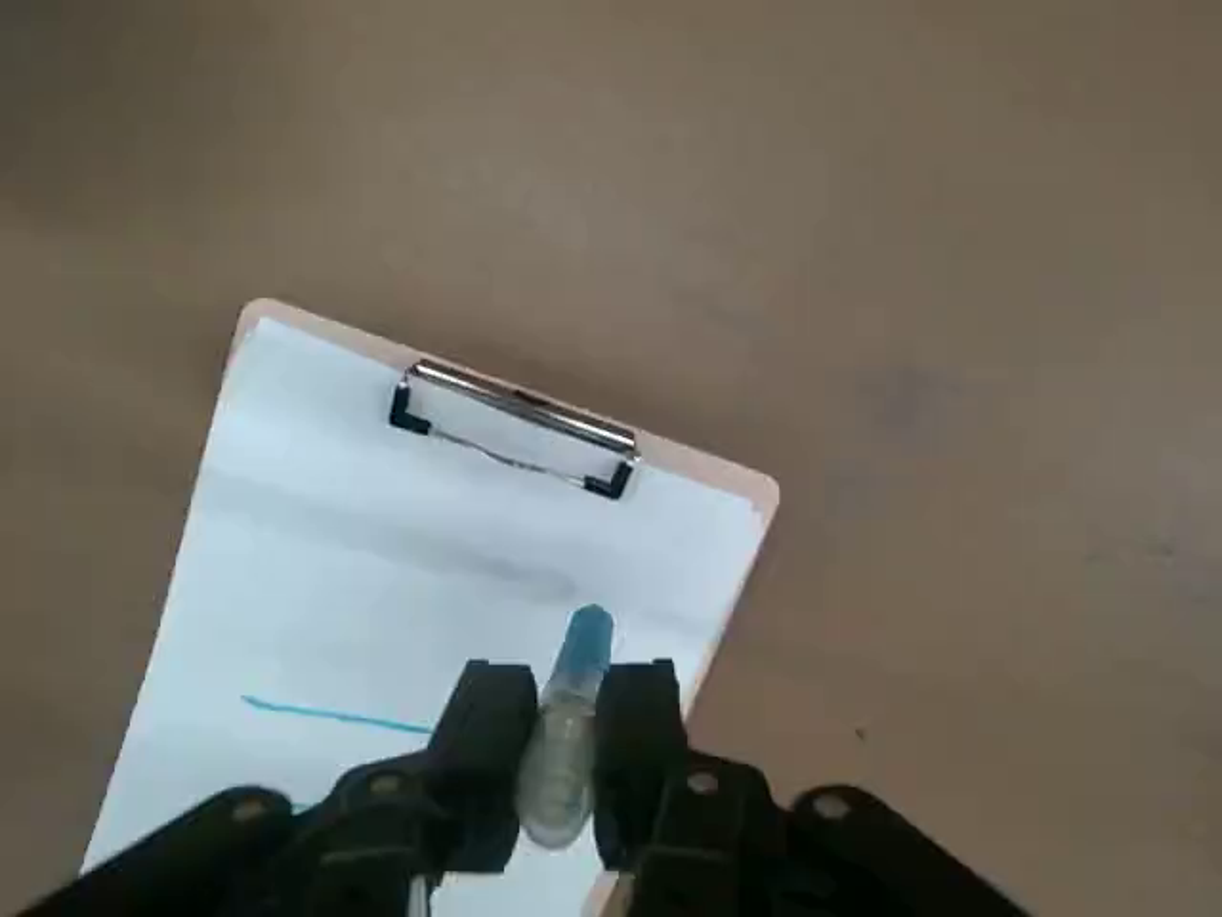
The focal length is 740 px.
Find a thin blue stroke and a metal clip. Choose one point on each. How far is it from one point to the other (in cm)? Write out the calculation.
Thin blue stroke: at (335, 715), depth ≈ 30.9 cm
Metal clip: at (514, 425), depth ≈ 28.8 cm
Difference in the image plane ≈ 14.4 cm
Depth difference = 30.9 - 28.8 = 2.1 cm
Straight-line distance = √(difference in the image plane² + depth difference²) = √(14.4² + 2.1²) = 14.6 cm
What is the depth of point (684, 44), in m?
0.271
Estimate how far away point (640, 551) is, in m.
0.305
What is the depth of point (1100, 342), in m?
0.311
